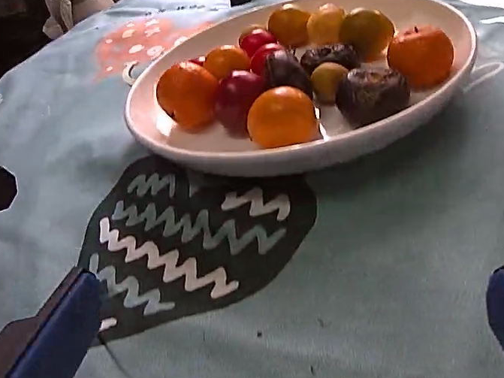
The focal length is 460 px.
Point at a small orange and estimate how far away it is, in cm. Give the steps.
Position in the image: (280, 118)
Endpoints: (246, 123), (314, 110)
Size in pixels = sqrt((314 - 246)^2 + (123 - 110)^2) = 69 px
Real size: about 3.9 cm
Distance = focal length * real size / size in pixels = 460 * 3.9 / 69 = 26.0 cm
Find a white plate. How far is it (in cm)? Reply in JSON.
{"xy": [251, 158], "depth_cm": 22.7}
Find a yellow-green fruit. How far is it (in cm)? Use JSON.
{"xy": [326, 77], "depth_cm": 29.6}
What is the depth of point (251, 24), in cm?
42.8
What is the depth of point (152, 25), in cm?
52.1
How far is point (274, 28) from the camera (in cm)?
39.6
